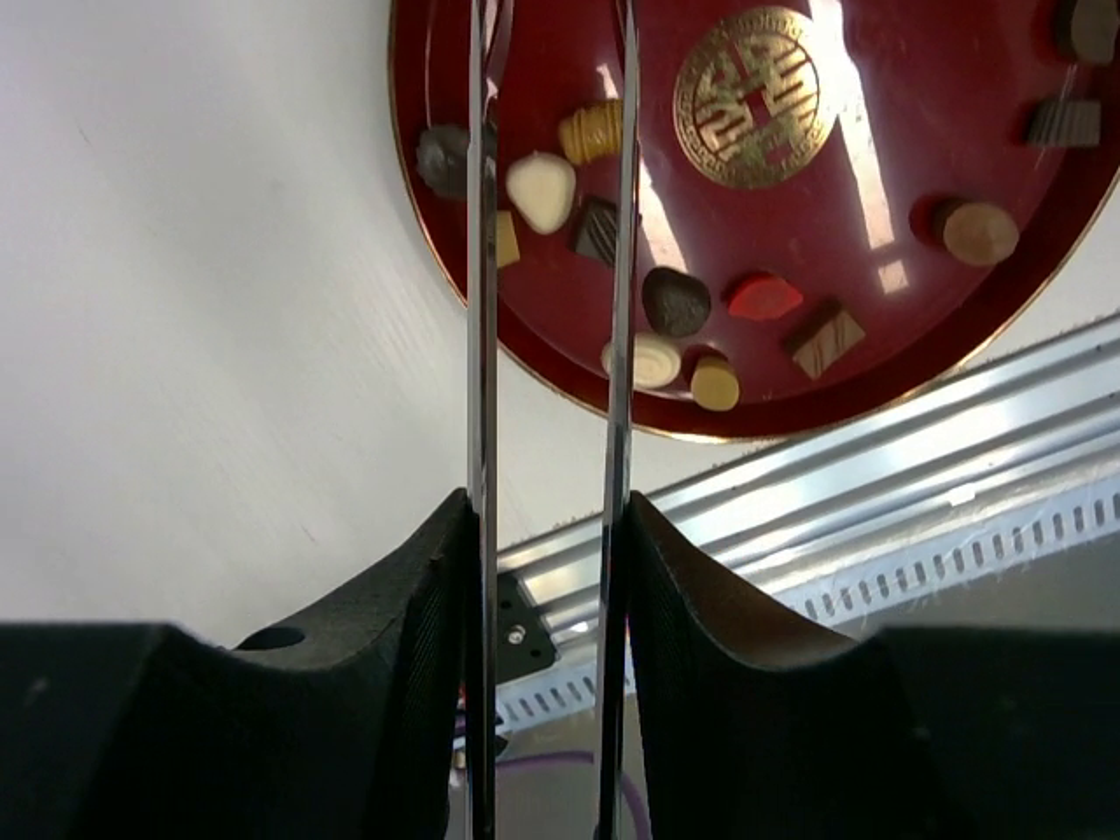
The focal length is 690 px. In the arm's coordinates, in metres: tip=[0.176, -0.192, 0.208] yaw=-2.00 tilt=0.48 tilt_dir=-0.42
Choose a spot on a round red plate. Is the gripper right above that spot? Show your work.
Round red plate: pixel (931, 88)
Where the gripper would land: (550, 306)
Error right in the image: about 0.162 m
Error up in the image: about 0.096 m
Image right, in the arm's axes = (cos(yaw), sin(yaw)) = (cos(-2.00), sin(-2.00)) = (-0.416, -0.909)
Image up, in the arm's axes = (-sin(yaw), cos(yaw)) = (0.909, -0.416)
Move = error right * image right + error up * image up = 0.162 * (-0.416, -0.909) + 0.096 * (0.909, -0.416) = (0.020, -0.187) m
Goal = tip + move = (0.176, -0.192) + (0.020, -0.187) = (0.196, -0.379) m
Distance to move = sqrt(0.020^2 + (-0.187)^2) = 0.188 m
Lined up (within 0.02 m)? 0.188 >= 0.02, so no
